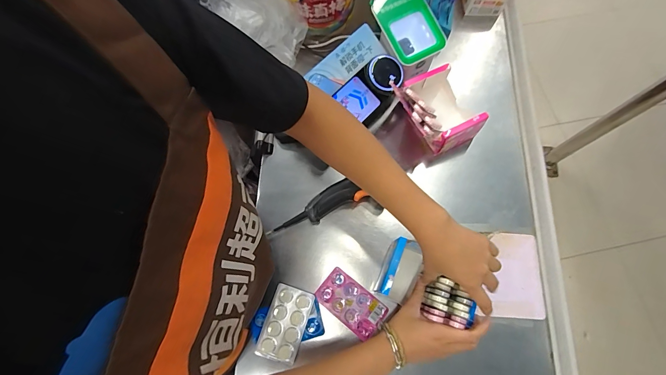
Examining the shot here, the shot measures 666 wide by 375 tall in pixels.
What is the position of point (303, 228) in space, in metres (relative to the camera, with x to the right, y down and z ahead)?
(-0.054, 0.074, 0.583)

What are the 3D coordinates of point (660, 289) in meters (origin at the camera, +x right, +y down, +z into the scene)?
(1.360, 0.421, 1.337)

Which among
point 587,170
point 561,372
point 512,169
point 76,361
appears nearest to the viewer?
point 76,361

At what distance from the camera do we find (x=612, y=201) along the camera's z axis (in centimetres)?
142.2

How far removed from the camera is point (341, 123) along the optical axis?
369 millimetres

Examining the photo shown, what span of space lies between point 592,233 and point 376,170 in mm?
1483

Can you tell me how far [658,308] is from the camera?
1.311 meters

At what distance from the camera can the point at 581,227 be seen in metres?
1.392

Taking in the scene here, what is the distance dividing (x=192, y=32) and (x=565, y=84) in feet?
6.318

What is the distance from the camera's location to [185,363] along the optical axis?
268 mm

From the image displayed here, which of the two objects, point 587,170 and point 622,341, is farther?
point 587,170

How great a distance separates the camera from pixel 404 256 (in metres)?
0.553

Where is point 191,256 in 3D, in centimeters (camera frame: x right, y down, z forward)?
(-11.8, 5.7, 26.9)

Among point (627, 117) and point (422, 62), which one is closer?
point (422, 62)

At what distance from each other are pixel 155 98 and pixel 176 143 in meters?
0.036

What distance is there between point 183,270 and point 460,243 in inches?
11.83

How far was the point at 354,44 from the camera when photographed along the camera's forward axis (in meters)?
0.599

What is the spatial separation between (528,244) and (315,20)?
561 mm

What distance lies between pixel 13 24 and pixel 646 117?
6.822 feet

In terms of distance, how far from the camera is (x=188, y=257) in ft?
0.874

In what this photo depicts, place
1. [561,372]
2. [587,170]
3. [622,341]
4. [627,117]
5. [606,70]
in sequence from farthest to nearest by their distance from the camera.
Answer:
[606,70] → [587,170] → [622,341] → [627,117] → [561,372]

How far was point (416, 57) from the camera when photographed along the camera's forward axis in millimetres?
607

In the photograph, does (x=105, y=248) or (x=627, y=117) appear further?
(x=627, y=117)
